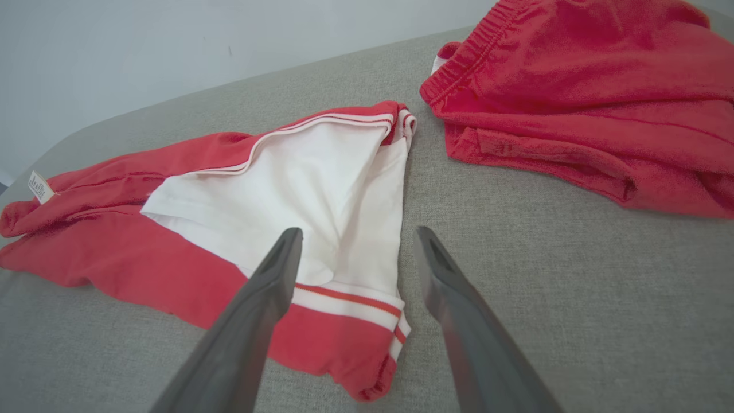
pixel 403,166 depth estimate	17.4 centimetres
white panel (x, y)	299,190
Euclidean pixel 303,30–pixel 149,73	35.7 centimetres
